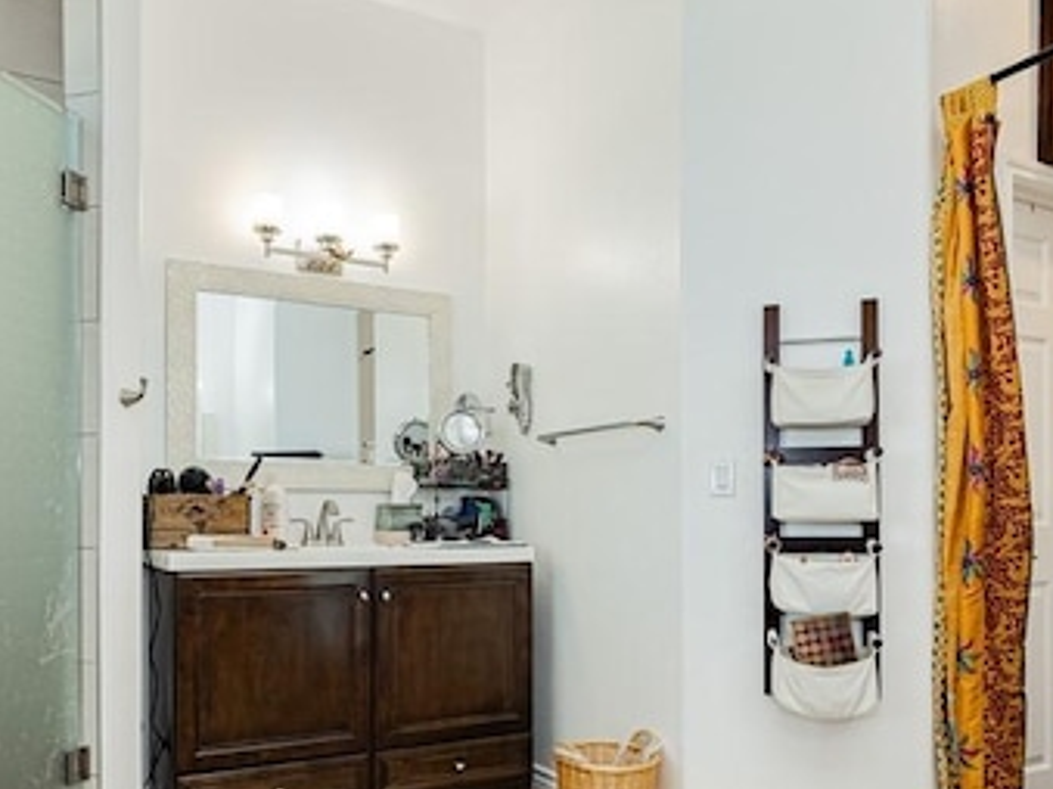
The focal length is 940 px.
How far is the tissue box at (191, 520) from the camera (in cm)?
279.5
